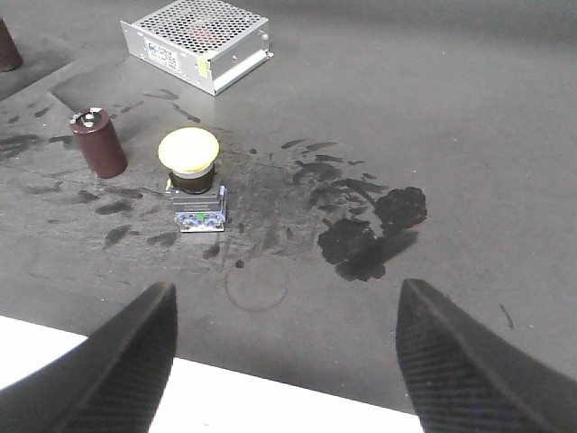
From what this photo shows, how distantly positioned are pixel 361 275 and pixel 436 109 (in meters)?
0.210

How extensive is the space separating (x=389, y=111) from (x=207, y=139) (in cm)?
21.2

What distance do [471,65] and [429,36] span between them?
0.226 ft

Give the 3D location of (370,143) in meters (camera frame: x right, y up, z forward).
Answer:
(0.074, 0.053, 0.405)

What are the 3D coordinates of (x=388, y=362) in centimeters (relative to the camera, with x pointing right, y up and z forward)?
(6.1, -9.8, 27.6)

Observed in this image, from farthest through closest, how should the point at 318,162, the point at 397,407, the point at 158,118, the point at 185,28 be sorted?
the point at 185,28, the point at 158,118, the point at 318,162, the point at 397,407

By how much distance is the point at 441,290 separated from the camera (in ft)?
1.011

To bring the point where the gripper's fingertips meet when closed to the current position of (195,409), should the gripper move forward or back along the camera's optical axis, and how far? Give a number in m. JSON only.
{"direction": "forward", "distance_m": 0.115}

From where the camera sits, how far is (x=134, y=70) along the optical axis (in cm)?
47.9

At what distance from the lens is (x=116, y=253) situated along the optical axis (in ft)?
1.069

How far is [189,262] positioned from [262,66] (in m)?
0.256

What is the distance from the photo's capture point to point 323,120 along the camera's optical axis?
1.400 ft

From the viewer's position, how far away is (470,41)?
519mm

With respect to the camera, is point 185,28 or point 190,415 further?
point 185,28

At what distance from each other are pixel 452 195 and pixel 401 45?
22.8 centimetres

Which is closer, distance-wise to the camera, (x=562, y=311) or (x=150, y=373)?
(x=150, y=373)

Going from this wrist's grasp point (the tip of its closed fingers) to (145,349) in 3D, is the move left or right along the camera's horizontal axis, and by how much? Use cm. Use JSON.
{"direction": "left", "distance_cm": 3.0}

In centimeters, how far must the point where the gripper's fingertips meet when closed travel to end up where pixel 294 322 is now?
17.8

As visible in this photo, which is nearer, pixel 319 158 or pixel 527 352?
pixel 527 352

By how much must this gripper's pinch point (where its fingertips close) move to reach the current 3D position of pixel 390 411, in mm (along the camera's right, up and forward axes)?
(54, -80, 115)

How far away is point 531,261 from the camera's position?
0.324 metres

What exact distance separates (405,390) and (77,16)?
1.813ft

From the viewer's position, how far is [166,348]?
106 mm

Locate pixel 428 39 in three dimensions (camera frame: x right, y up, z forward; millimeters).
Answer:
(163, 189, 523)

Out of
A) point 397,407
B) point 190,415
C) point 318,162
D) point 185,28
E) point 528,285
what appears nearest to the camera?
point 190,415

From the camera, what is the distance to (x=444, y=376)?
3.58 inches

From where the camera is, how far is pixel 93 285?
1.012ft
